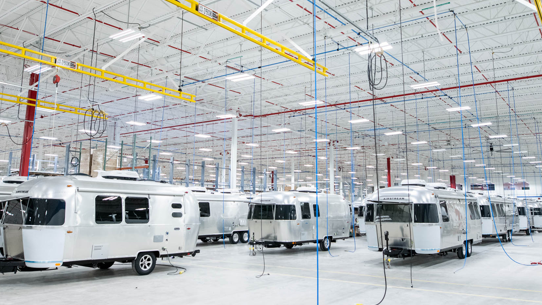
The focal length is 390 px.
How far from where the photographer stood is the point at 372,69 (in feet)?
61.8

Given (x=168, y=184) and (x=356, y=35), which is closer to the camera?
(x=168, y=184)

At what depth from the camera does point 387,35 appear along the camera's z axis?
50.9 feet

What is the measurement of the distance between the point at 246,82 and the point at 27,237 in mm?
13610

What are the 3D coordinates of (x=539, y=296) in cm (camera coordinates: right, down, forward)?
(540, 291, 791)

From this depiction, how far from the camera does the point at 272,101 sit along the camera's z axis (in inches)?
933

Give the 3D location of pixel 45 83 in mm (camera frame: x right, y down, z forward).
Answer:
(-11011, -3368, 19126)

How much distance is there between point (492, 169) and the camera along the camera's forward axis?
45280 millimetres

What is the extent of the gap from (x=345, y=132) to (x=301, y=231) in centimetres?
1586

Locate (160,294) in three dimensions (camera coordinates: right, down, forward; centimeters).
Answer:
(-227, 292, 798)

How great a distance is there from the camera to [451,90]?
2140 cm

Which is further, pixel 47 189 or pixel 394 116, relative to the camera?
pixel 394 116

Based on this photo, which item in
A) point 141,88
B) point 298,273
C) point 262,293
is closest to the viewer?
point 262,293

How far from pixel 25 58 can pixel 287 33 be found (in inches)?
355

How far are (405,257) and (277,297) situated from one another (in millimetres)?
6838

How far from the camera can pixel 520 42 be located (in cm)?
1543

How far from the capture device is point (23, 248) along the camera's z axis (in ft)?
29.1

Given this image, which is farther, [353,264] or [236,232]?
[236,232]

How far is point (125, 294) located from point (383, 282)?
19.1 feet

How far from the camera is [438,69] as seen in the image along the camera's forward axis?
18.3 metres

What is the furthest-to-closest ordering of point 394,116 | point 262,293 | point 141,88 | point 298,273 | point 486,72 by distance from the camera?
point 394,116 > point 486,72 > point 141,88 > point 298,273 > point 262,293

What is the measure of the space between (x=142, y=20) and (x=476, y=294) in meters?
13.3

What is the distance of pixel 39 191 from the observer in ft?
29.5
